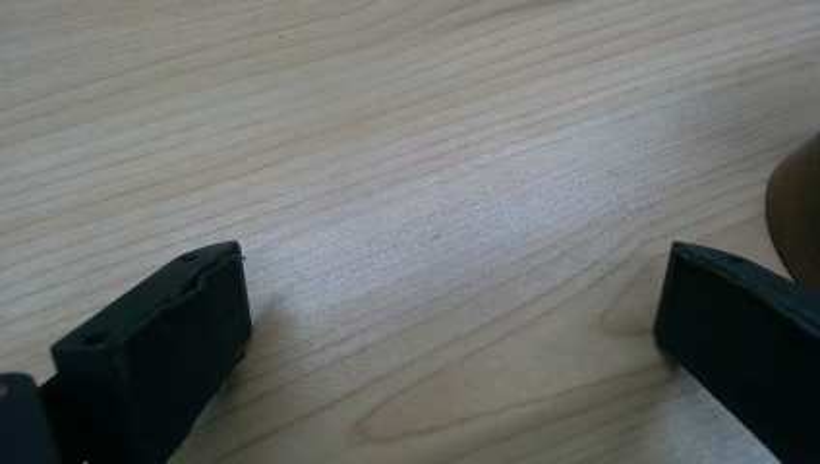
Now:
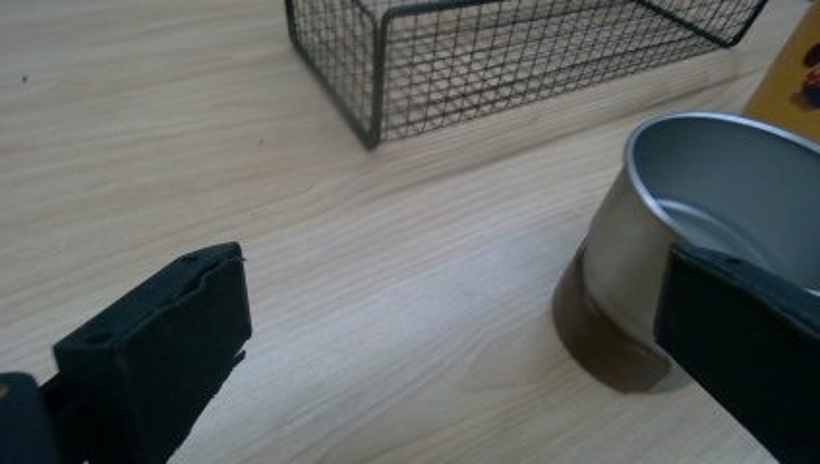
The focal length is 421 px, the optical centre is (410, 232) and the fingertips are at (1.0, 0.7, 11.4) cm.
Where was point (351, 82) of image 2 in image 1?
out of view
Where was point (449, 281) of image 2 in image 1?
[586, 152]
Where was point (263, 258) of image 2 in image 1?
[293, 101]
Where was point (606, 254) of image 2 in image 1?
out of view
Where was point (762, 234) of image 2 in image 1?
out of view
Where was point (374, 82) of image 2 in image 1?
out of view
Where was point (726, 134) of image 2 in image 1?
out of view
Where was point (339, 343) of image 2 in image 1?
[402, 235]
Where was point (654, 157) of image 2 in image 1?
out of view
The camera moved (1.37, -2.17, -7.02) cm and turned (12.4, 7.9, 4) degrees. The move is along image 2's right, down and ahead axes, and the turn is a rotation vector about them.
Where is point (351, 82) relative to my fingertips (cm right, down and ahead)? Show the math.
Match in image 1: out of view, so can't triangulate
Depth by eye ≈ 29.6 cm
Right of the camera = (x − centre x) × depth ÷ focal length = (351 − 410) × 29.6 ÷ 421 = -4.1 cm
Down from the camera = (y − centre y) × depth ÷ focal length = (82 − 232) × 29.6 ÷ 421 = -10.5 cm
Offset = (right, down, depth) − fingertips = (-4.1, -10.5, 29.6) − (1.0, 0.7, 11.4) = (-5.1, -11.2, 18.2) cm
Between the fingers? no
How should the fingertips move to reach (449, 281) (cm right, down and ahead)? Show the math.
Match in image 1: (586, 152)
Lens distortion: small
Without the rotation = (586, 152) rotated by (-12.4, -7.9, -4) degrees = (516, 236)
Disparity in x = 516 − 449 = 67 px
Pixels from centre = 516 − 410 = 106 px
Depth = (focal length × move right − pixels from centre × move ahead) ÷ disparity = (421 × 1.37 − 106 × (-7.02)) ÷ 67 = (576.77 − (-744.12)) ÷ 67 = 1320.89 ÷ 67 = 19.7 cm
Right of the camera = (x − centre x) × depth ÷ focal length = (449 − 410) × 19.7 ÷ 421 = 1.8 cm
Down from the camera = (y − centre y) × depth ÷ focal length = (281 − 232) × 19.7 ÷ 421 = 2.3 cm
Offset = (right, down, depth) − fingertips = (1.8, 2.3, 19.7) − (1.0, 0.7, 11.4) = (0.8, 1.6, 8.3) cm
Between the fingers? no
